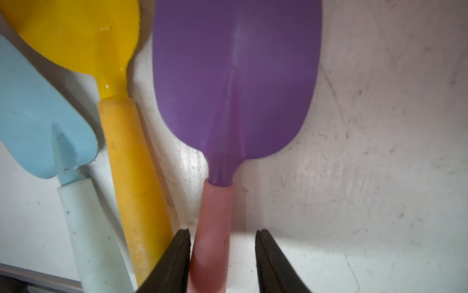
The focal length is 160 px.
Say whether I should move up or down, in my camera's view, to point at the purple shovel at (235,76). Answer: up
Say whether I should move up or down, in my camera's view, to point at the pink handle at (213,228). Answer: up
